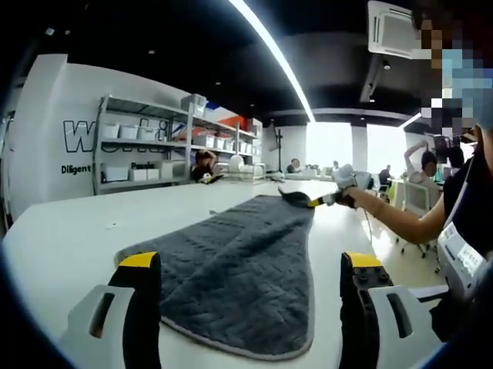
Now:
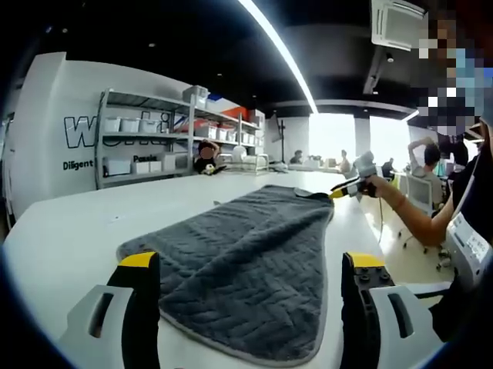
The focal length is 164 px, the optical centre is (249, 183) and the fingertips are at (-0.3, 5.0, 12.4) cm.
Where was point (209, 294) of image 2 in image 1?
[204, 296]
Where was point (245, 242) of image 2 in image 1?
[232, 248]
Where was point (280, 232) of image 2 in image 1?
[265, 238]
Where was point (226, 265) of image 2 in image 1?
[217, 269]
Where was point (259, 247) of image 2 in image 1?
[246, 253]
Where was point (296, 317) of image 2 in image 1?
[286, 314]
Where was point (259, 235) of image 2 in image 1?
[244, 241]
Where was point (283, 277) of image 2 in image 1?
[271, 279]
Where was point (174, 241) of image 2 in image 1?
[171, 249]
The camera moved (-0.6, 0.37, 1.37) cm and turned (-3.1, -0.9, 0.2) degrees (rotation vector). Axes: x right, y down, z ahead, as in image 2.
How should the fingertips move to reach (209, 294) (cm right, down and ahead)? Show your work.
Same point in image 1: (204, 296)
Lens distortion: too large to triangulate
Depth by eye ≈ 14.8 cm
Right of the camera ≈ -4.4 cm
Down from the camera ≈ 12.3 cm
Offset = (right, down, depth) - fingertips = (-4.4, 12.3, 14.8) - (-0.3, 5.0, 12.4) = (-4.1, 7.3, 2.4) cm
Between the fingers? no
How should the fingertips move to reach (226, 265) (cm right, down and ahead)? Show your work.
Same point in image 1: (217, 269)
Lens distortion: too large to triangulate
Depth by eye ≈ 19.8 cm
Right of the camera ≈ -3.0 cm
Down from the camera ≈ 11.0 cm
Offset = (right, down, depth) - fingertips = (-3.0, 11.0, 19.8) - (-0.3, 5.0, 12.4) = (-2.7, 6.0, 7.4) cm
Between the fingers? no
